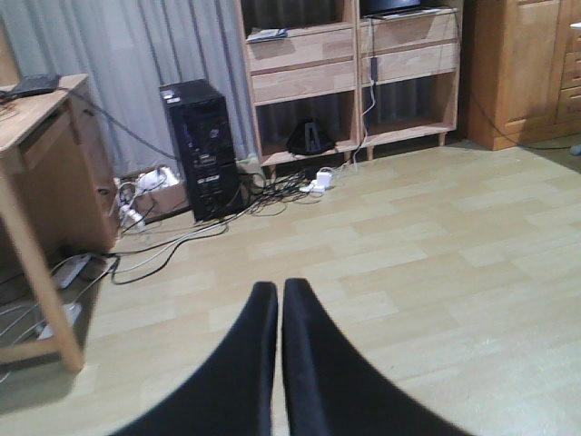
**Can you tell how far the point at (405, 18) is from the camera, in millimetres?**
roughly 2292 millimetres

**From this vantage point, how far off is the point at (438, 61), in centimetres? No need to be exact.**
roughly 243 centimetres

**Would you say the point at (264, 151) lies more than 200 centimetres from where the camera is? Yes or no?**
yes

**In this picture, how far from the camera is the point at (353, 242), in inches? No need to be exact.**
roughly 73 inches

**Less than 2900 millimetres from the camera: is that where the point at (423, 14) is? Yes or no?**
yes

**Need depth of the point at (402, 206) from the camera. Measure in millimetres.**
roughly 2086 millimetres

